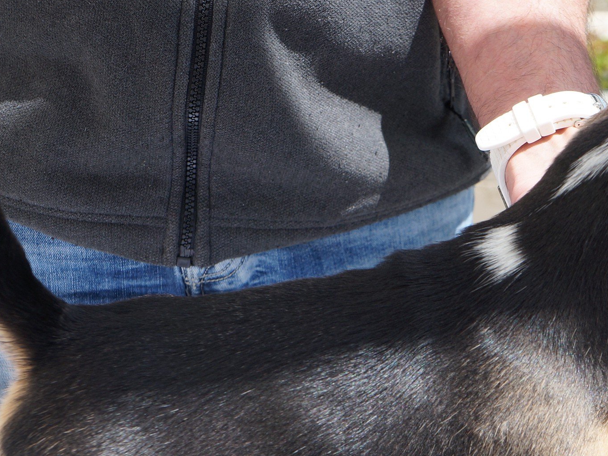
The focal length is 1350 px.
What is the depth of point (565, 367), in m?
0.63
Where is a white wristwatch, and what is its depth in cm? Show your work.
Pixel: (533, 126)
Edges: (488, 153), (595, 93)
Span in pixels = sqrt((595 - 488)^2 + (153 - 93)^2) = 123 px
Physical span: about 6.8 cm
Depth = focal length * physical span / span in pixels = 1350 * 6.8 / 123 = 74.6 cm
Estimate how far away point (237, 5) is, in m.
0.75
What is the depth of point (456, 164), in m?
0.86
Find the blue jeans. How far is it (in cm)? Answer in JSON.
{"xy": [121, 280], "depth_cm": 83.7}
